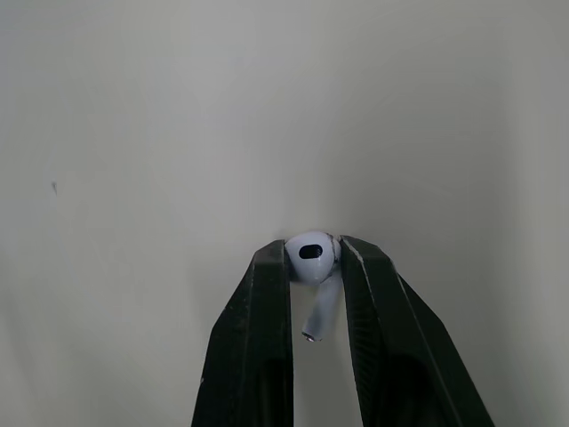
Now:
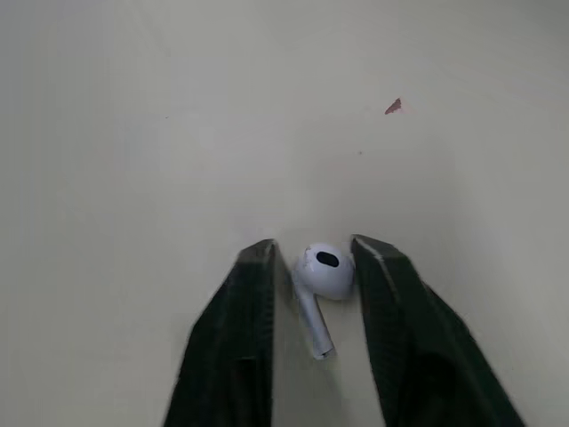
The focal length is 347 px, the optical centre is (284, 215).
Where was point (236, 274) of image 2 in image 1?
on the gripper
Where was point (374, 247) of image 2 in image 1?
on the gripper
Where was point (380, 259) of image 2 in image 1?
on the gripper
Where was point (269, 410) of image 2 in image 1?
on the gripper
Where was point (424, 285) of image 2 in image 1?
on the gripper
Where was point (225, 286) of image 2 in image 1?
on the gripper
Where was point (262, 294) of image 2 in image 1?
on the gripper
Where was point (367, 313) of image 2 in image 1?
on the gripper
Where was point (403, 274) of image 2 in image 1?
on the gripper
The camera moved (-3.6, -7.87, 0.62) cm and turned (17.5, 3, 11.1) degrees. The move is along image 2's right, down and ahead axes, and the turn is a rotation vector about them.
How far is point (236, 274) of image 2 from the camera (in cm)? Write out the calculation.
In image 1: it moves with the camera, so can't triangulate
Estimated depth ≈ 7.7 cm
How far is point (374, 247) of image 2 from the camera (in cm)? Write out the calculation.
In image 1: it moves with the camera, so can't triangulate
Estimated depth ≈ 8.2 cm
